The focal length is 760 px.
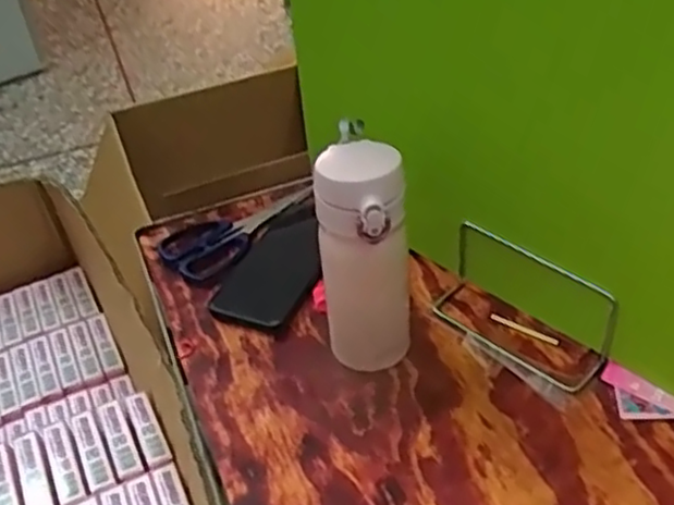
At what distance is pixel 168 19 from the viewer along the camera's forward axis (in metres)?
2.141

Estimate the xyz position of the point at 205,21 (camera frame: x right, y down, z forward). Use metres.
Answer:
(-0.382, -0.671, 2.222)

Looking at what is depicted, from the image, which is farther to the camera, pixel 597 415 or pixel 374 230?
pixel 597 415

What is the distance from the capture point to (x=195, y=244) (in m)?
0.748

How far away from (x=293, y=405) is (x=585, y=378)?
0.236 metres

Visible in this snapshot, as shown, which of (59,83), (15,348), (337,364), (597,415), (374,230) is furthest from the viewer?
(59,83)

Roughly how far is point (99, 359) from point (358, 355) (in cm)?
33.5

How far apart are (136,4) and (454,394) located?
5.961ft

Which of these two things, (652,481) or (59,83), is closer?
(652,481)

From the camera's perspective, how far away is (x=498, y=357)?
0.628 metres

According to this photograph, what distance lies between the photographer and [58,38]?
193.7 cm

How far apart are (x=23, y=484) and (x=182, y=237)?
0.262 m

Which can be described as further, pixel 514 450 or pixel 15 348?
pixel 15 348

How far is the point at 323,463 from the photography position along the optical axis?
0.572m

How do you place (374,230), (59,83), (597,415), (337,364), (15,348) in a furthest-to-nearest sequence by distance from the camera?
(59,83)
(15,348)
(337,364)
(597,415)
(374,230)

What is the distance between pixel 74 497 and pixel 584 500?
0.406 m

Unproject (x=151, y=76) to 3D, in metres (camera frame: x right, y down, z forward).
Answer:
(-0.487, -0.463, 2.025)

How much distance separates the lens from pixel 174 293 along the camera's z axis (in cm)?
70.9

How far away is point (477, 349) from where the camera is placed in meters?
0.635

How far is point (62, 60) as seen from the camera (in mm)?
1927

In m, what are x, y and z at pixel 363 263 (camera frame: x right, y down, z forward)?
(0.019, 0.008, 0.555)

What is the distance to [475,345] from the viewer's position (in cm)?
63.8

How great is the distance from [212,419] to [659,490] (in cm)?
33.8
